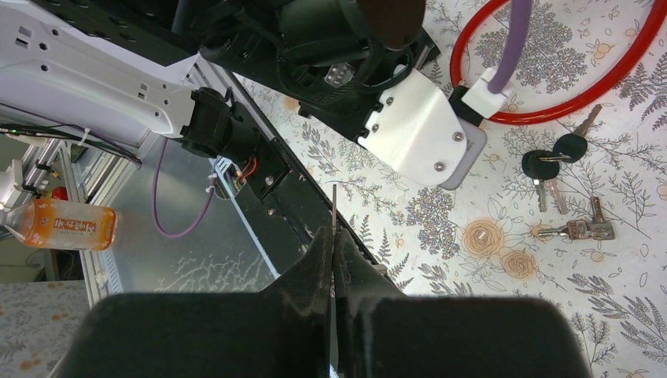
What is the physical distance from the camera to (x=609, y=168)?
31.2cm

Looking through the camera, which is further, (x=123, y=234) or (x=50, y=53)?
(x=123, y=234)

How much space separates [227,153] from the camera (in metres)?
0.52

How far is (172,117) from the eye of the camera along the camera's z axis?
0.42 meters

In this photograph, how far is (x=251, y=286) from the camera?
507mm

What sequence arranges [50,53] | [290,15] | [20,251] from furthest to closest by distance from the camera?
[20,251]
[50,53]
[290,15]

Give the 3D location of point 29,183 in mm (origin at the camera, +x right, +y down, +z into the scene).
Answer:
(-982, -31, 1074)

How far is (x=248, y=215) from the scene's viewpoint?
542 millimetres

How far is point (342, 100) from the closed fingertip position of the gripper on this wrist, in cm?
11.4

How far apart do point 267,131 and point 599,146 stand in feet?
1.45

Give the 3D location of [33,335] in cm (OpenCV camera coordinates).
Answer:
(-153.1, 72.1, 170.0)

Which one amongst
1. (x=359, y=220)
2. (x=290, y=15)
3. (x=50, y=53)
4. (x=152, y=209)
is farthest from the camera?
(x=152, y=209)

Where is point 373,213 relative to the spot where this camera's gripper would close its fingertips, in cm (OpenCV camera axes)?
(4.7, 0.8, 28.1)

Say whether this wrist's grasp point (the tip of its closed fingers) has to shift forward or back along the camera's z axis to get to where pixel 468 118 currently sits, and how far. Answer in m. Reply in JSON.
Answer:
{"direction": "forward", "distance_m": 0.047}

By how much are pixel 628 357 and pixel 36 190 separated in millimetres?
1478

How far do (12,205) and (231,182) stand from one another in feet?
3.31

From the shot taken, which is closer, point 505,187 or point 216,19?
point 216,19

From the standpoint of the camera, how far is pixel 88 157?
92.2 centimetres

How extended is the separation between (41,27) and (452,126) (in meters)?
0.37

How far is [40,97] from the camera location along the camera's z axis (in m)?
0.62

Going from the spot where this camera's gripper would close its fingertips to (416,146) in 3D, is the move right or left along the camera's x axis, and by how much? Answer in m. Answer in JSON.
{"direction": "right", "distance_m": 0.047}

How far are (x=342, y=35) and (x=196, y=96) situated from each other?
35.8cm

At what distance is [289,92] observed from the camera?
0.21 m

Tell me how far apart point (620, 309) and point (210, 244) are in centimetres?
54.1

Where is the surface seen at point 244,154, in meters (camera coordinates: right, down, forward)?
(-0.147, -0.061, 0.542)

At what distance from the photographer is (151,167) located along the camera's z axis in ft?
2.41

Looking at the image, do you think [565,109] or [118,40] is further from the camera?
[565,109]
